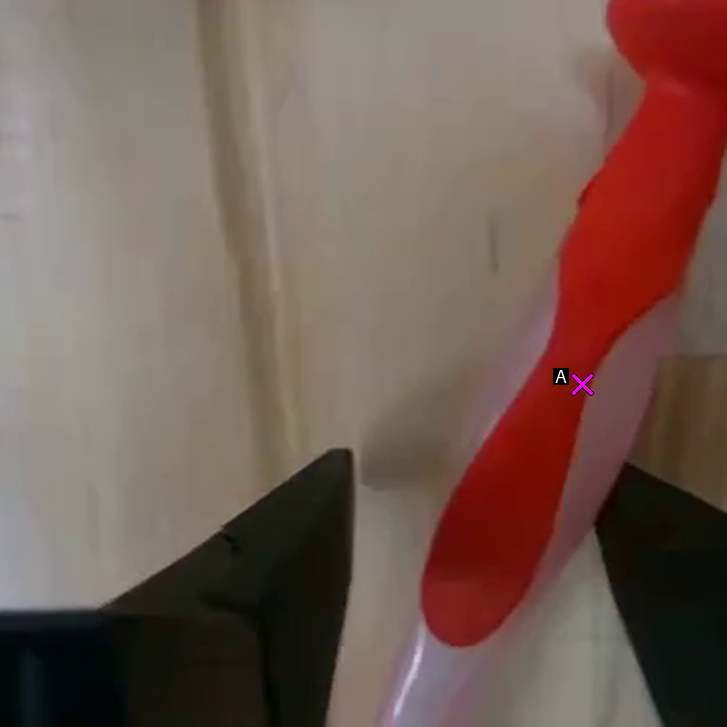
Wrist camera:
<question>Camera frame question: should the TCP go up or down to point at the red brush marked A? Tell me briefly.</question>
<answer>Up, in the image.</answer>
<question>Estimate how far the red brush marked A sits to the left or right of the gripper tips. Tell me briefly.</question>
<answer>Roughly 0.4 inches to the right.</answer>
